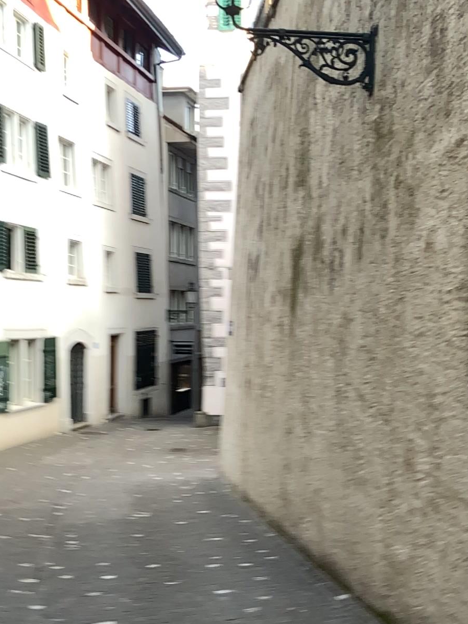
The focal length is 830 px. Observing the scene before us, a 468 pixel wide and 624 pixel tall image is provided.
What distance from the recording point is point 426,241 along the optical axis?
4302 mm

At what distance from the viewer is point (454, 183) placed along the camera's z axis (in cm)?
395

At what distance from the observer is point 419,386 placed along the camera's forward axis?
4.31 m

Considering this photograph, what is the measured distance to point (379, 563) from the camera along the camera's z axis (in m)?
4.86

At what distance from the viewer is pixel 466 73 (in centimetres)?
388

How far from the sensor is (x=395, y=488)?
15.2 ft

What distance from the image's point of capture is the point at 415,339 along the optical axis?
4.41 m
